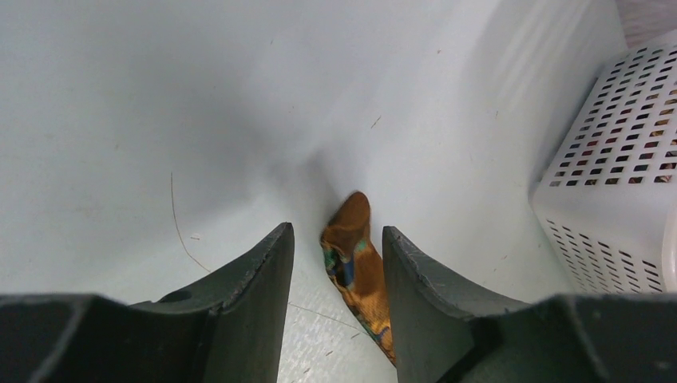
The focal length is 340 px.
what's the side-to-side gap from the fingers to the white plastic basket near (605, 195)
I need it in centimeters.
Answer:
right: 18.5
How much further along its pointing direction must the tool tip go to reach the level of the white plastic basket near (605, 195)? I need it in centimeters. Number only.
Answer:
6.5
